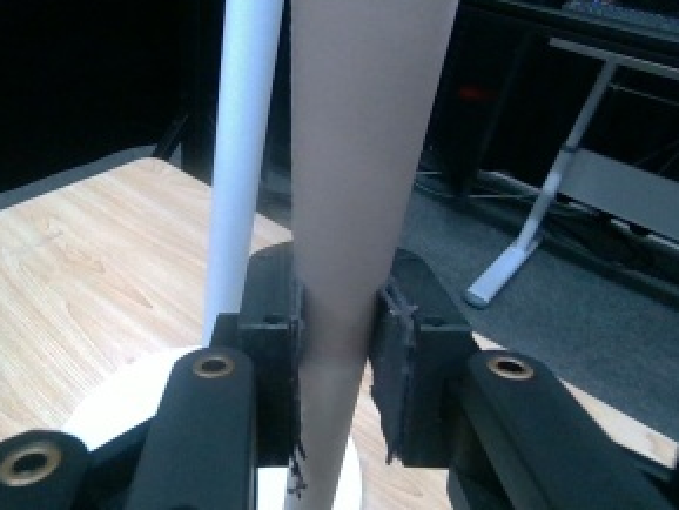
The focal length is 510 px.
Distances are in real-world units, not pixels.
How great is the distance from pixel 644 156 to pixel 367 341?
1856 millimetres

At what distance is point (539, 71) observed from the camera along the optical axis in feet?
6.224

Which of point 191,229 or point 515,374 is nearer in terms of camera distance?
point 515,374

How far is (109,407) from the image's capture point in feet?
1.153

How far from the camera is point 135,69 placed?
1.550 meters

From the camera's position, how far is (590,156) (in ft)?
5.043

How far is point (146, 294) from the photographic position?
46.8 cm

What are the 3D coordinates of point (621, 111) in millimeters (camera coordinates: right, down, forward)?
(847, -434, 1657)

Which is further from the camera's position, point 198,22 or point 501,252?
point 501,252

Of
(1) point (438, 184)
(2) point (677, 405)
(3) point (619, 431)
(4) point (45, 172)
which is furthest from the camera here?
(1) point (438, 184)

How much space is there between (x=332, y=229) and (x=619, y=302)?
1.801 m

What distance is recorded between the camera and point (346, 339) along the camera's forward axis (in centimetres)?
9.0

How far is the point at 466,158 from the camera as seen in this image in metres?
1.884

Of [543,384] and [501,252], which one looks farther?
[501,252]

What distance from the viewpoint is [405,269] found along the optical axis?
0.308ft

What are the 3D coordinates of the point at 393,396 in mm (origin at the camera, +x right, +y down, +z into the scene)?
(8, 23, 83)

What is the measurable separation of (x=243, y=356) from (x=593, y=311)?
170.5cm

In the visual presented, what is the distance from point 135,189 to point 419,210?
1398 mm

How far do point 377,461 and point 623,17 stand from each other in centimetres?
123.3

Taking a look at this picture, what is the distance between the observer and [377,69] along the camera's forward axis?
2.48 inches

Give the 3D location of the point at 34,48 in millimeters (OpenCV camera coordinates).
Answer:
(-809, -550, 1275)

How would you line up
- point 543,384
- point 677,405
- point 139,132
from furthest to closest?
point 139,132 → point 677,405 → point 543,384
